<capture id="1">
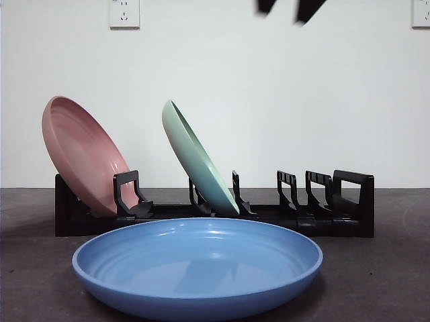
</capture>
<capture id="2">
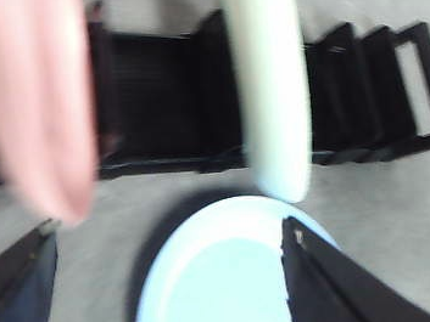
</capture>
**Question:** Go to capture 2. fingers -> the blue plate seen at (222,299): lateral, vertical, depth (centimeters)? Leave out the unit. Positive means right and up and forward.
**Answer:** [4, -21, 24]

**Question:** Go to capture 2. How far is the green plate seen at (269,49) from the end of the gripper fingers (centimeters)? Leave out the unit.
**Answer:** 20

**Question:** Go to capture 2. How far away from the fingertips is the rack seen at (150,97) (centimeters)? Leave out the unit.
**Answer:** 32

